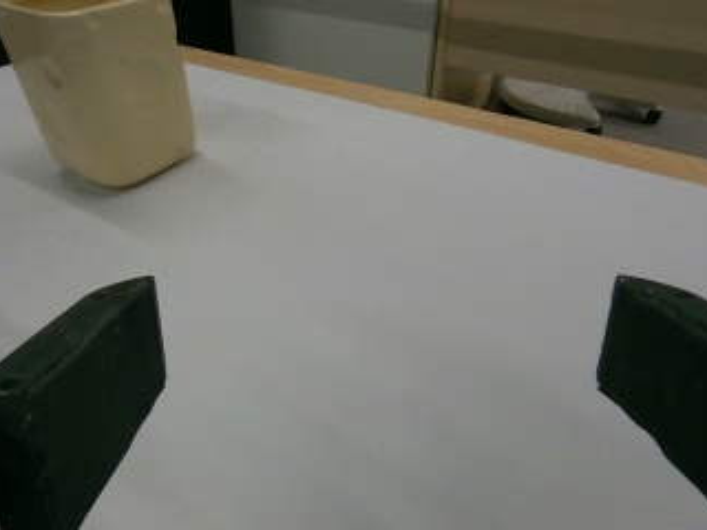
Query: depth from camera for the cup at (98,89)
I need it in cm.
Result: 26.9 centimetres
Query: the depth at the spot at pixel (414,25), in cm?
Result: 139.2 centimetres
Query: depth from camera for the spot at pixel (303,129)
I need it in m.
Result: 0.391 metres
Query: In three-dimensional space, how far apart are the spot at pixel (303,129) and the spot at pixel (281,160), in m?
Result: 0.056 metres
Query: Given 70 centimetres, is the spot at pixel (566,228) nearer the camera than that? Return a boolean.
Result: True
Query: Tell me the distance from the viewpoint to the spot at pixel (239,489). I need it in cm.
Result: 16.5 centimetres
